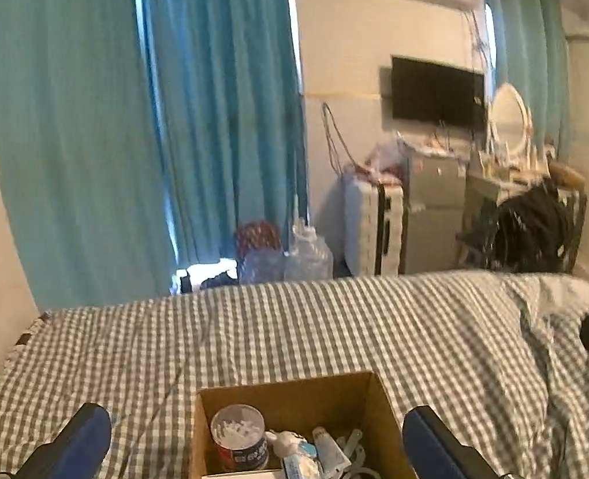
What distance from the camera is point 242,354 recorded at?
565mm

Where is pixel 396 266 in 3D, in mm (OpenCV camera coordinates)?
(611, 146, 2059)

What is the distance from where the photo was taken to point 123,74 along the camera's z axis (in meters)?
1.520

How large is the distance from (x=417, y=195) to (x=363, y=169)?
36.1 centimetres

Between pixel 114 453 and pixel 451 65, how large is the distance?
102.86 inches

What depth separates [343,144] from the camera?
223.6 cm

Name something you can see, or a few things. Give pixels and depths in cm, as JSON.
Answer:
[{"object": "tube", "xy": [328, 445], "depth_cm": 36.5}, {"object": "swab jar", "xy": [239, 437], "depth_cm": 33.7}, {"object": "brown cardboard box", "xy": [376, 396], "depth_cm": 38.7}, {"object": "grey-checked bed", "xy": [472, 350], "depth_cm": 53.9}]

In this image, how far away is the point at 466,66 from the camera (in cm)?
210.5

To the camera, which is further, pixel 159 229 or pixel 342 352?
pixel 159 229

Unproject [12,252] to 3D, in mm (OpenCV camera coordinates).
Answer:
(-600, -3, 591)

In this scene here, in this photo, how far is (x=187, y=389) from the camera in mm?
478

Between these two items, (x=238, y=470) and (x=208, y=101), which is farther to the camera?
(x=208, y=101)

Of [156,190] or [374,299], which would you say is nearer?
[374,299]

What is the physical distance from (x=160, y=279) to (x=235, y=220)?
722mm

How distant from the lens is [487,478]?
0.063 metres

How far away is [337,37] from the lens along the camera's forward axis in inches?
79.63

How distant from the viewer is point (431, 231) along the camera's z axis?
2047 mm

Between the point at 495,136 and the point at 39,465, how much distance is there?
8.907 ft
